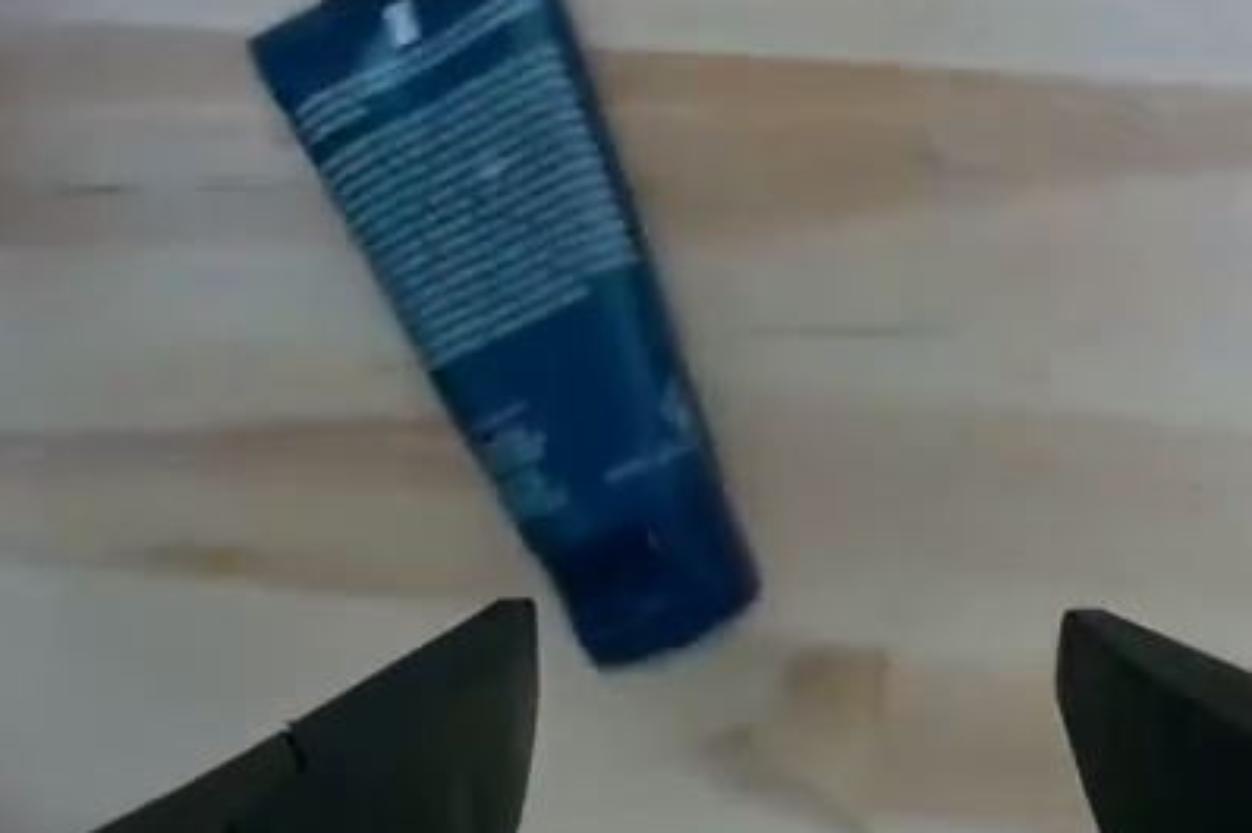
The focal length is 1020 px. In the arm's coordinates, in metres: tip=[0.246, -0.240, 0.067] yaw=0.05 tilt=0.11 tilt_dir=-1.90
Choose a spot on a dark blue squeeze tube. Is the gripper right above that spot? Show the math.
Dark blue squeeze tube: at (429, 83)
Spot straight below the gripper: (787, 430)
Gap right in the image ≈ -0.049 m
Gap up in the image ≈ 0.053 m
Image right, in the arm's axes = (cos(yaw), sin(yaw)) = (cos(0.05), sin(0.05)) = (0.999, 0.050)
Image up, in the arm's axes = (-sin(yaw), cos(yaw)) = (-0.050, 0.999)
Move = gap right · image right + gap up · image up = -0.049 · (0.999, 0.050) + 0.053 · (-0.050, 0.999) = (-0.052, 0.050) m
New position = tip + move = (0.246, -0.240) + (-0.052, 0.050) = (0.194, -0.190) m
Distance to move = √((-0.052)² + 0.050²) = 0.072 m
Lined up (within 0.02 m)? 0.072 ≥ 0.02, so no
